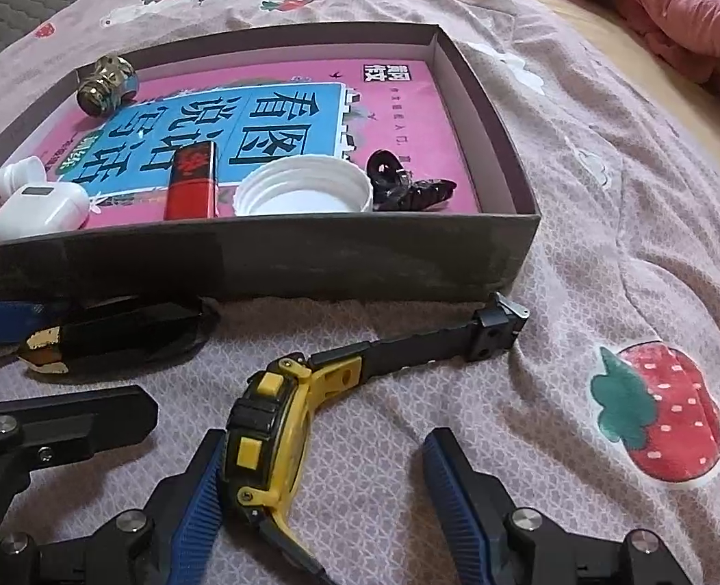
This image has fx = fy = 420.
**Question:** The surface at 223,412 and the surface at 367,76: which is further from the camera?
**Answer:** The surface at 367,76

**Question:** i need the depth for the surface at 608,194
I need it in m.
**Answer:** ~0.203 meters

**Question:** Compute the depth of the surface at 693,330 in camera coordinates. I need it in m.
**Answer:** ~0.142 meters

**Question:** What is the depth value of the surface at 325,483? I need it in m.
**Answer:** ~0.112 meters

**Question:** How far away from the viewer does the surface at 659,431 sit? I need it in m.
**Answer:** ~0.112 meters

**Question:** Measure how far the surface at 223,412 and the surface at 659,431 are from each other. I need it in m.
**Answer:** ~0.149 meters

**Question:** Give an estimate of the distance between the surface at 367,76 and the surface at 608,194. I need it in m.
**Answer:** ~0.169 meters

